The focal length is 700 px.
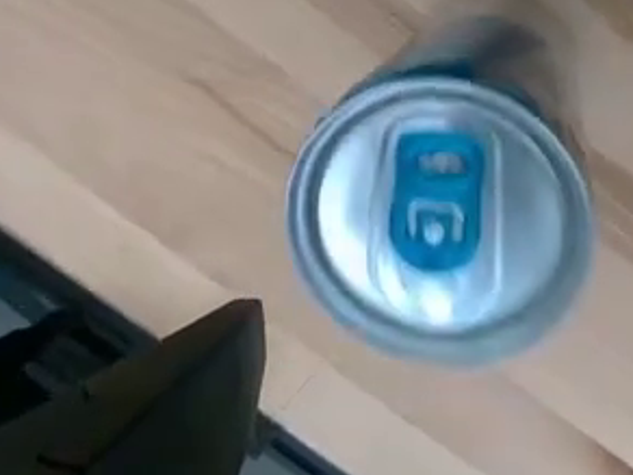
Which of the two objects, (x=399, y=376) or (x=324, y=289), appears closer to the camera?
(x=324, y=289)

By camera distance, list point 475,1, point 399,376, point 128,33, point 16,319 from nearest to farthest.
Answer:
point 475,1 → point 128,33 → point 399,376 → point 16,319

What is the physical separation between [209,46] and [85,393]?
198mm

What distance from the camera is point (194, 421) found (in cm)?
8.2

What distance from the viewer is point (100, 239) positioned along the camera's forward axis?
0.31m

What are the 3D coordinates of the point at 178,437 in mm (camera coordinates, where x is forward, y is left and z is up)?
(79, 14, -21)

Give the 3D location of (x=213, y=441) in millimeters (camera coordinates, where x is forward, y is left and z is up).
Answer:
(89, 12, -25)

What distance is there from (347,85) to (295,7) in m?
0.03

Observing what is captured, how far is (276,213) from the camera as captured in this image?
276 mm

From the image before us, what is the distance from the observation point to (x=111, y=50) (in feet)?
0.88

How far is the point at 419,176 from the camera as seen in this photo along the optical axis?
109mm

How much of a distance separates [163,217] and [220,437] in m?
0.21

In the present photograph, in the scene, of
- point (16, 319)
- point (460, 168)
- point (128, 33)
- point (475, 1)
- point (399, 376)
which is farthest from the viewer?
point (16, 319)

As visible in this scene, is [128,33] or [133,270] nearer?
[128,33]

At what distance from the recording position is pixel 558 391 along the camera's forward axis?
274 mm

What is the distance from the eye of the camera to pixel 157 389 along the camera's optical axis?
76 mm

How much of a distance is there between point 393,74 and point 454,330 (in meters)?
0.04

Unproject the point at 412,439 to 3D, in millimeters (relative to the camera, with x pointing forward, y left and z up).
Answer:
(305, -42, -87)

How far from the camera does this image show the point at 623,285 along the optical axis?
24.6 centimetres

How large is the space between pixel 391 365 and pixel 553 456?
0.08 m

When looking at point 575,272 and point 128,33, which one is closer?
point 575,272

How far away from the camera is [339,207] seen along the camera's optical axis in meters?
0.12

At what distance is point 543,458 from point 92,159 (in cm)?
22.2
